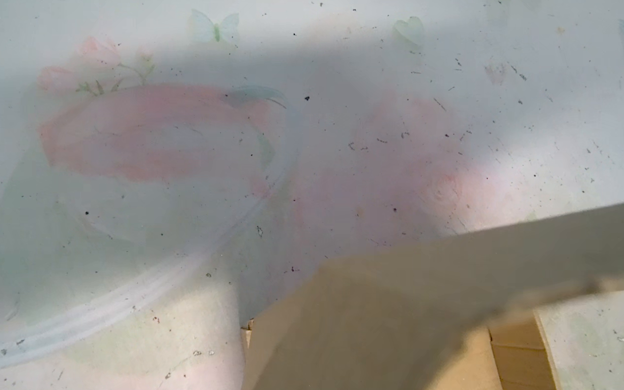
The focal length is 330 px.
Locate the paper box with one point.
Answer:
(341,378)

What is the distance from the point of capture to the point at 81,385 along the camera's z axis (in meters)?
0.189

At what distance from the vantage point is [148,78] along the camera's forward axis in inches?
10.26

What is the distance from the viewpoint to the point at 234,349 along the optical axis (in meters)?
0.220

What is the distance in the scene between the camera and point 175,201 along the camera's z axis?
23.8 centimetres

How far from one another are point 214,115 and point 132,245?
0.113 m

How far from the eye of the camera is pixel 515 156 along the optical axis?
35.0 centimetres

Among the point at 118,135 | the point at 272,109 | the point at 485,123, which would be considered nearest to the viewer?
the point at 118,135

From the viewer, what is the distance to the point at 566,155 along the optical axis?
37.2 centimetres

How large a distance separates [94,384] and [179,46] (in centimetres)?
24.2

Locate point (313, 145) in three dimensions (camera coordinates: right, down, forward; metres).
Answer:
(-0.001, -0.038, 0.286)

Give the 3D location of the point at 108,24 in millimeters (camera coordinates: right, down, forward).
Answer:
(-166, -128, 264)

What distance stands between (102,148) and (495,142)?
35.5cm

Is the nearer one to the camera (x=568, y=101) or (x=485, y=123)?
(x=485, y=123)

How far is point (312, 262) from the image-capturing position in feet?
0.836

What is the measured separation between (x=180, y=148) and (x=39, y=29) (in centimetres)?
13.6

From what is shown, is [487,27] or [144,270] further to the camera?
[487,27]

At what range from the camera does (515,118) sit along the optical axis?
367mm
